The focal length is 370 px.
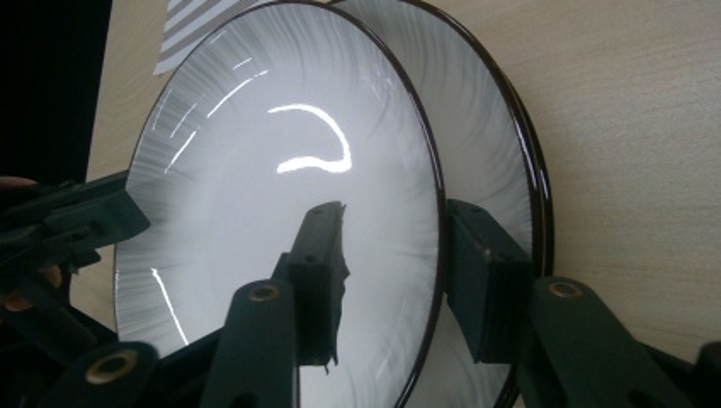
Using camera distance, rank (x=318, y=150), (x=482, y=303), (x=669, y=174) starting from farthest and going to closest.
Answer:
1. (x=318, y=150)
2. (x=669, y=174)
3. (x=482, y=303)

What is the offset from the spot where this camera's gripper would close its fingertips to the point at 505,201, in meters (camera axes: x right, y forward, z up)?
(0.029, -0.016, 0.007)

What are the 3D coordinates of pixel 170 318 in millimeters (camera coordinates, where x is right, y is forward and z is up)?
(-102, 198, -62)

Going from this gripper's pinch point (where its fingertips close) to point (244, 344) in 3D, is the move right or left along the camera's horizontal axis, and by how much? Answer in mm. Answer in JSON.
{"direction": "left", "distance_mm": 26}

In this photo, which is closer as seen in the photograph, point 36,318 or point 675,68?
point 675,68

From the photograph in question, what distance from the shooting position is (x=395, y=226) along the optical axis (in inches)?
5.56

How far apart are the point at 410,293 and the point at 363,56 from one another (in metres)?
0.088

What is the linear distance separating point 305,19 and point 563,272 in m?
0.133

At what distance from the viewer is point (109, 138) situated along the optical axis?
480 millimetres

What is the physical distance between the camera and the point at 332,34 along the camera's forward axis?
14.4 centimetres

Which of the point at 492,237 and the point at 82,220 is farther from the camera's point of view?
the point at 82,220

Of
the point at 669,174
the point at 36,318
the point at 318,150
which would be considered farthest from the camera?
the point at 36,318

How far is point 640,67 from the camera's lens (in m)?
0.111

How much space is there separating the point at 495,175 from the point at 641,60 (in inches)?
2.44

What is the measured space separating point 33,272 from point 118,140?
0.331 metres

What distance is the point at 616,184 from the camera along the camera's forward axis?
111 mm

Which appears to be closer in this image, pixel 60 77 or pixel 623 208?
pixel 623 208

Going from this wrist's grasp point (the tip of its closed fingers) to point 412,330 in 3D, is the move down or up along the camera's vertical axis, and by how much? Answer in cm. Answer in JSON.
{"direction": "down", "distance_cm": 3.4}

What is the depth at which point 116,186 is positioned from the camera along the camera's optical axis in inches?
7.99

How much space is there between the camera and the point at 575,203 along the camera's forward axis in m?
0.118

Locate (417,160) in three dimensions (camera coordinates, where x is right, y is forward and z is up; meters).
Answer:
(0.020, 0.128, 0.015)

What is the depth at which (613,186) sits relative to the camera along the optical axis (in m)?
0.112

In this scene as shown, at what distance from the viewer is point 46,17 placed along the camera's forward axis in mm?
1077

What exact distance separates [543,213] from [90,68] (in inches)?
57.98

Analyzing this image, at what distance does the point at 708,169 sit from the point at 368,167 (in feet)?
0.357

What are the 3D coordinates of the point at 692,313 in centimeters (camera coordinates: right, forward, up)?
(8.8, 9.7, -2.9)

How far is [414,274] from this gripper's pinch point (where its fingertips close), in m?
0.025
